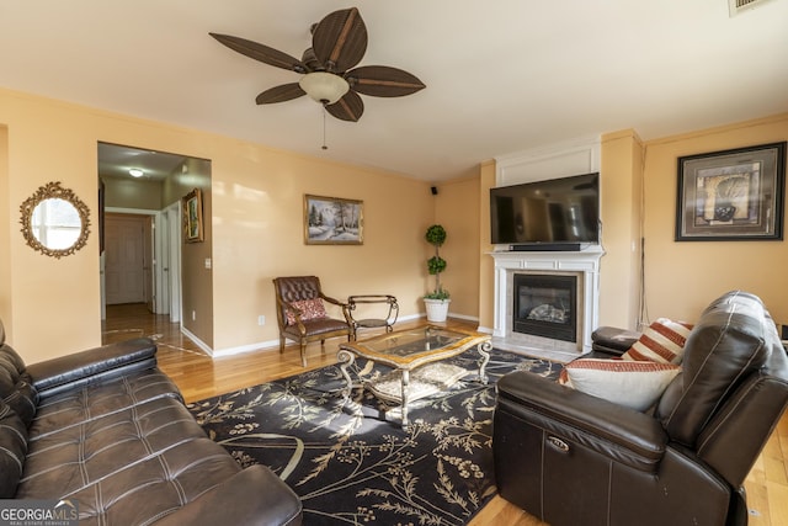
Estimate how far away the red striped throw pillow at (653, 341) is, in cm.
173.0
